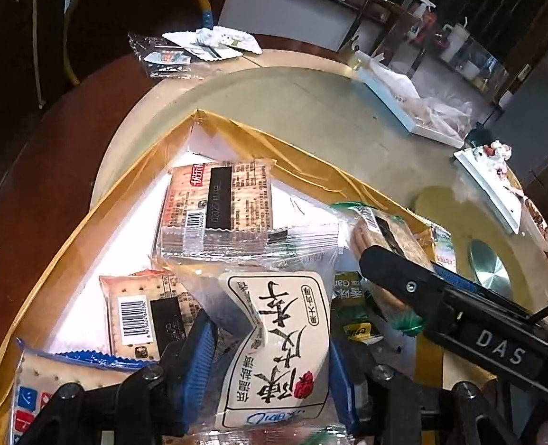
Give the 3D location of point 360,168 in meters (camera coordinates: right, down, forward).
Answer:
(0.107, -0.068, 0.346)

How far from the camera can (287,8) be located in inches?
42.67

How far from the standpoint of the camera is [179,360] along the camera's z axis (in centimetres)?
8.1

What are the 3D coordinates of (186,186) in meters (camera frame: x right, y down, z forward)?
(-0.055, -0.023, 0.178)

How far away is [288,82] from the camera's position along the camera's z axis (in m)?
0.43

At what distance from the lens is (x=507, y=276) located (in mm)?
324

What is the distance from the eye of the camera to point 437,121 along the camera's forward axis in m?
0.50

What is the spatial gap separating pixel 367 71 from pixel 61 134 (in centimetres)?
56.7

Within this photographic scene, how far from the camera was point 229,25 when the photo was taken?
112.1 cm

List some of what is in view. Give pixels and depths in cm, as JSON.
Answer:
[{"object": "yellow-walled box", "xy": [138, 171], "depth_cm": 15.9}]

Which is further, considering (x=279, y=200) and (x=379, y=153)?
(x=379, y=153)

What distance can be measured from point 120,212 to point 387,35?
1439 mm

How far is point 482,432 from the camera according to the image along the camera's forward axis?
48 millimetres

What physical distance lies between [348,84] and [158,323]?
1.867ft

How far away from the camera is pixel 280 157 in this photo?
22.0 centimetres

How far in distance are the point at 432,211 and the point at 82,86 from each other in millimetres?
477

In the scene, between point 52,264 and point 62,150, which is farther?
point 62,150

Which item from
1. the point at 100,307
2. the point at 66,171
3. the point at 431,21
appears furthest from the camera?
the point at 431,21
